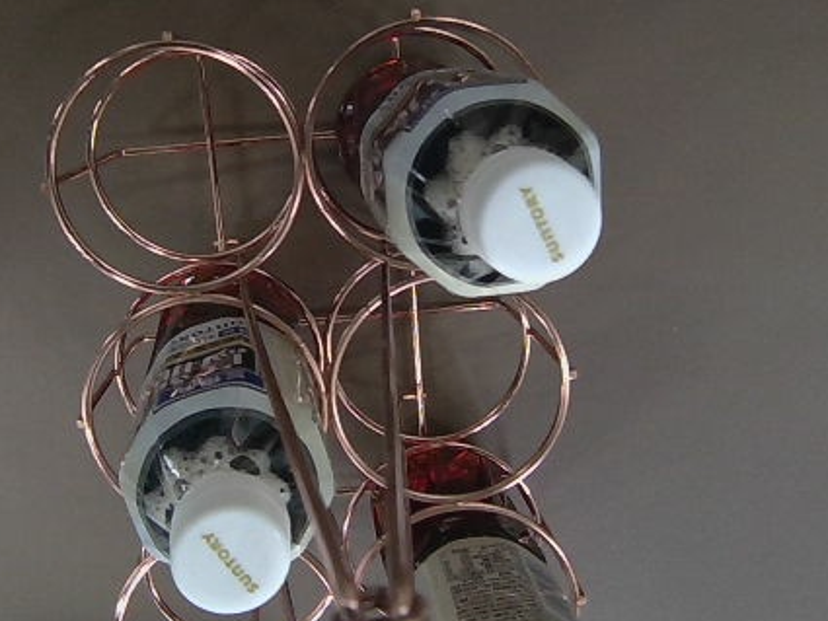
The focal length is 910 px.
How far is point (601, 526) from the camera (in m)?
0.453
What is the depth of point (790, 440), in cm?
43.7
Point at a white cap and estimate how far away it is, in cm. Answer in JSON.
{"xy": [530, 213], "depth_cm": 23.6}
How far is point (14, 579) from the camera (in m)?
0.484
